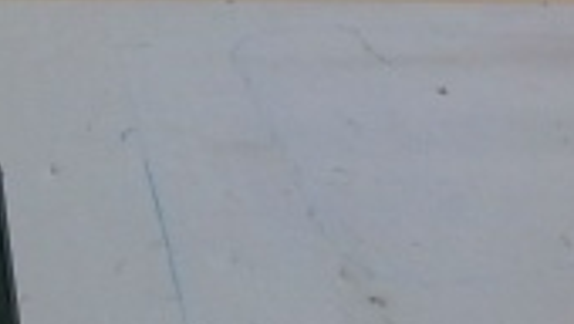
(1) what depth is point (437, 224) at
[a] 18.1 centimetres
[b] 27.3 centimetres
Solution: b
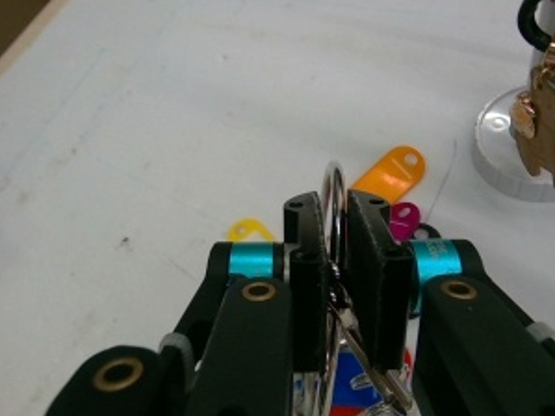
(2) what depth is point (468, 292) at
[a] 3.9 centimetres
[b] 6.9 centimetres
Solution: b
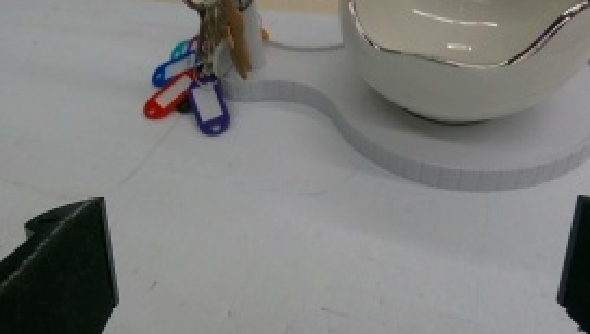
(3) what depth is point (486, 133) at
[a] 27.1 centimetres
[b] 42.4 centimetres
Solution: a
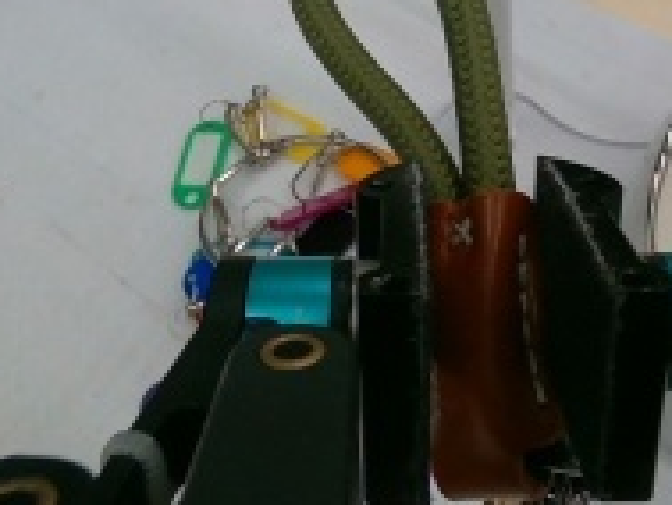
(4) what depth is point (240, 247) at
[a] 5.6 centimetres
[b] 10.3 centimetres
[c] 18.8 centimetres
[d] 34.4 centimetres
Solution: d
